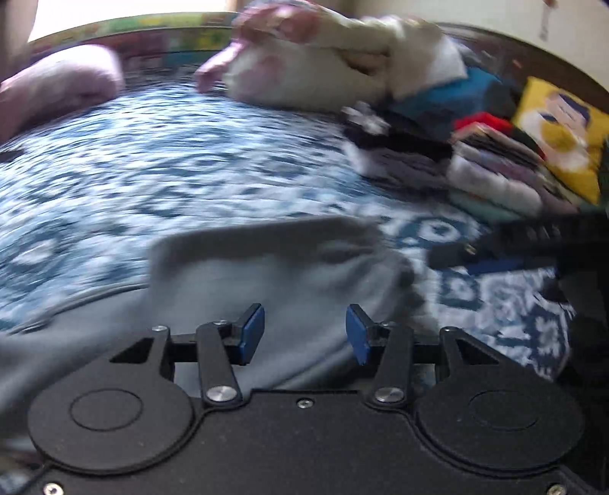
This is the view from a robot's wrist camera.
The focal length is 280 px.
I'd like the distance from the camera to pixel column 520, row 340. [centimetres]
~26.7 centimeters
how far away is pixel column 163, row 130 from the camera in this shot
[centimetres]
~59.5 centimeters
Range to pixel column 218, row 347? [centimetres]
~8.2 centimeters
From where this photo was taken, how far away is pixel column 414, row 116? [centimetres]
~82.4 centimeters
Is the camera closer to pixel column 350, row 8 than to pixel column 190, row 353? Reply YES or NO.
NO
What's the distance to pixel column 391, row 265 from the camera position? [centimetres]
~25.5 centimeters
